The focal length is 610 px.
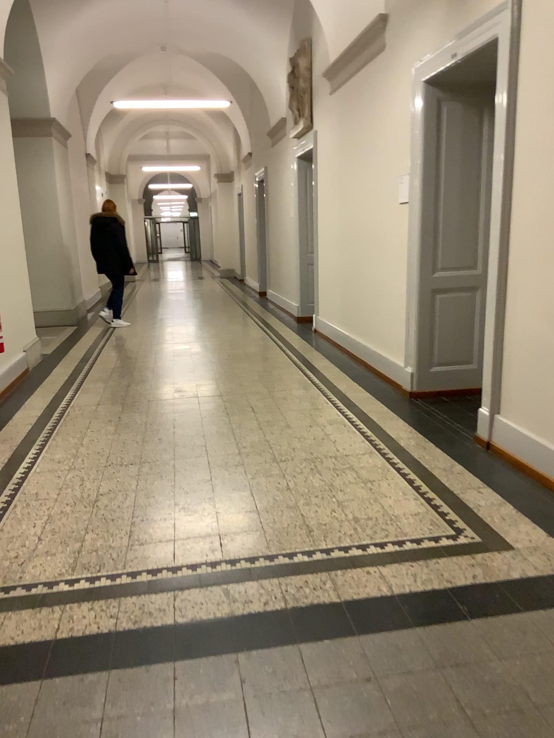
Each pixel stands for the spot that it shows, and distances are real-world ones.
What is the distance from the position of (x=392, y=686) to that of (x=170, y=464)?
2054 mm

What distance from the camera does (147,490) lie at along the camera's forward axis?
10.6ft

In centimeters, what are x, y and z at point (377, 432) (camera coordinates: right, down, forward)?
(68, 48, 405)

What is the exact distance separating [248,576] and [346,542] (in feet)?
1.59

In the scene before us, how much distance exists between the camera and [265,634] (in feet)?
6.72

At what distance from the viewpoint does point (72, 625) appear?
2125 millimetres

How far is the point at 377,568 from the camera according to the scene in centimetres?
243

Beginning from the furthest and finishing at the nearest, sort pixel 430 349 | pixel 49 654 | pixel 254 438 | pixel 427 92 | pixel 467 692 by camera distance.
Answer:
pixel 430 349
pixel 427 92
pixel 254 438
pixel 49 654
pixel 467 692

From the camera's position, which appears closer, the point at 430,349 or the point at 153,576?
the point at 153,576

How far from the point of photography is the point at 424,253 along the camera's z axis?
461 cm

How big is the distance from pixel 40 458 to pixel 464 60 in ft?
11.9

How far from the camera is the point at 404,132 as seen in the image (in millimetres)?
4574

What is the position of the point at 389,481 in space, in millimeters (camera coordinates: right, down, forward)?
(609, 646, 3264)

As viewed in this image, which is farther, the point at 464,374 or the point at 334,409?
the point at 464,374

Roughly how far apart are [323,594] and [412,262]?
297cm

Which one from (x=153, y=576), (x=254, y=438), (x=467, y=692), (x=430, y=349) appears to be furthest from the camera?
(x=430, y=349)

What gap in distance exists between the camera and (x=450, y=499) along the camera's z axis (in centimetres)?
303

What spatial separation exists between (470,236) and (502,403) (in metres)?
1.59

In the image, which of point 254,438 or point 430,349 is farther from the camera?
point 430,349

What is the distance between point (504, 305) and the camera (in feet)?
11.6

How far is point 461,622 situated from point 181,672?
37.2 inches

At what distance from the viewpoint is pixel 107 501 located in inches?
122

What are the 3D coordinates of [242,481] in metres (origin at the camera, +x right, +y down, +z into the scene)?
(-0.18, 0.65, 3.31)
